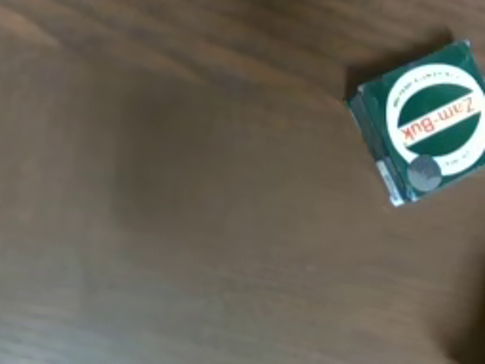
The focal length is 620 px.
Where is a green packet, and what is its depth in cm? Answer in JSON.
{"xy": [425, 111], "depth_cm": 30.6}
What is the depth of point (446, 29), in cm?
33.5
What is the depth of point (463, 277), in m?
0.328
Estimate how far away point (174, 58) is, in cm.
31.8
